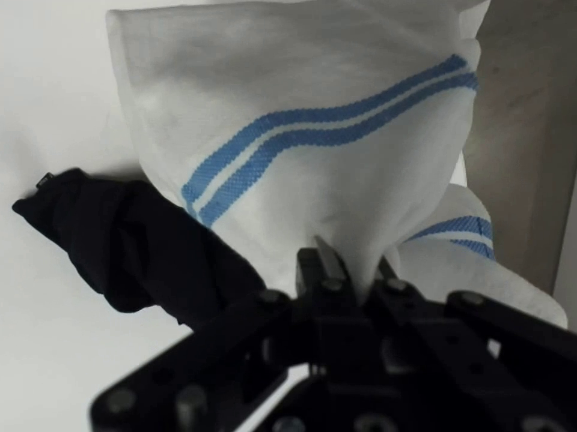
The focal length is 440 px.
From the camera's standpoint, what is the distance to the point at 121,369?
2.219 feet

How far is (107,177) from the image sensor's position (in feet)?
1.608

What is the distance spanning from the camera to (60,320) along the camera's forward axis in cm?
61.1

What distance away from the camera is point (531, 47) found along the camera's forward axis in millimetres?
1029

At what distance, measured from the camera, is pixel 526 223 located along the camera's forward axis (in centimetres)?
128.5

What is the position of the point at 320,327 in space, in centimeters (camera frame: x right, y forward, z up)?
(0.7, 10.4, -2.6)

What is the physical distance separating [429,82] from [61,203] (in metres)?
0.425

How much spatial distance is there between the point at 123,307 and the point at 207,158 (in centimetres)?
36.0

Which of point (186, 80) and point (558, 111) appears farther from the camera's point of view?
point (558, 111)

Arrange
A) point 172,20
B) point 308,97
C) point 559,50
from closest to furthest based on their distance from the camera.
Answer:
point 308,97 < point 172,20 < point 559,50

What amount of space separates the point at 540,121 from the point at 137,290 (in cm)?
105.3

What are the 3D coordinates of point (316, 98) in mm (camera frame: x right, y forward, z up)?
(12, 188, 50)

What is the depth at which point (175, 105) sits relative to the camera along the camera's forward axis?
197 mm

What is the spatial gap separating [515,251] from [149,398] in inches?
56.12

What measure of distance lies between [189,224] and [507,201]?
105.0cm

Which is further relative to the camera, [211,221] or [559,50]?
[559,50]

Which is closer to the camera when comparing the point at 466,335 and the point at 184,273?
the point at 466,335

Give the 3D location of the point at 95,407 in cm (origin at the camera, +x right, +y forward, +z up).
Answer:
(-3.5, 7.8, -3.5)

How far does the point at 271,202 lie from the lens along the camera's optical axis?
0.178m

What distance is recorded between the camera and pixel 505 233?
4.257 feet

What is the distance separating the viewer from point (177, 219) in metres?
0.445

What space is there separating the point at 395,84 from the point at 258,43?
0.066 m

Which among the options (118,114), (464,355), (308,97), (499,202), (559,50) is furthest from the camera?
(499,202)
